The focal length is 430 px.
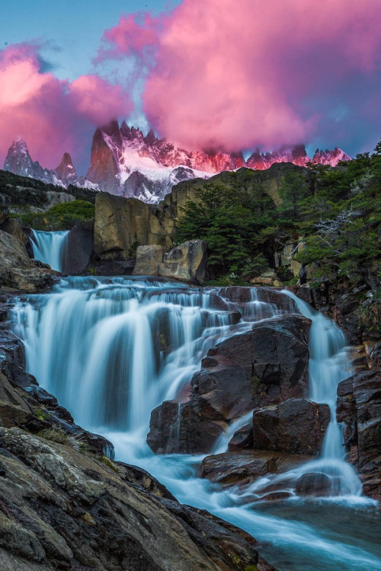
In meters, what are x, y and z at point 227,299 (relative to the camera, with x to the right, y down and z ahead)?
(1.89, 0.72, 22.05)

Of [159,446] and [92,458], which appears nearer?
[92,458]

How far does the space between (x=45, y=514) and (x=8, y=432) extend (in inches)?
43.2

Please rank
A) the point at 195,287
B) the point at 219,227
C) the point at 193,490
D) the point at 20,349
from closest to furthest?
1. the point at 193,490
2. the point at 20,349
3. the point at 195,287
4. the point at 219,227

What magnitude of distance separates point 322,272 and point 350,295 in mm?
2168

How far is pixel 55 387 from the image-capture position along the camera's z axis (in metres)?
16.3

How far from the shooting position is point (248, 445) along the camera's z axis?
12.0 meters

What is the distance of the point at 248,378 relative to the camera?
46.4ft

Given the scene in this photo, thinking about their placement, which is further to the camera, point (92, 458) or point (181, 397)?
point (181, 397)

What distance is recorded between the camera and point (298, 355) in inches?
582

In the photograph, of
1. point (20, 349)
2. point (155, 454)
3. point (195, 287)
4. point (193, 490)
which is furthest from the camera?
point (195, 287)

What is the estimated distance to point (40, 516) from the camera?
330 cm

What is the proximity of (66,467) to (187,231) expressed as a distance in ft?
102

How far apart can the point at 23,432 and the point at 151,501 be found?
1545 millimetres

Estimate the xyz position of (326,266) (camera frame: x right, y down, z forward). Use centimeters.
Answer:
(663, -91, 2108)

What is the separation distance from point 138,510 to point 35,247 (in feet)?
101

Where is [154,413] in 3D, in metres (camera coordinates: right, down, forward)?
(-1.14, 4.06, 13.66)

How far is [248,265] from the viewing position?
31.4m

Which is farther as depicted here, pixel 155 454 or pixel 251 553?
pixel 155 454

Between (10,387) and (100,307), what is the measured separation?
13489 mm

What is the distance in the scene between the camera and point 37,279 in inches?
912

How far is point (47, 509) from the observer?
3.45 m

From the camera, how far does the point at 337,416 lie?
12398mm
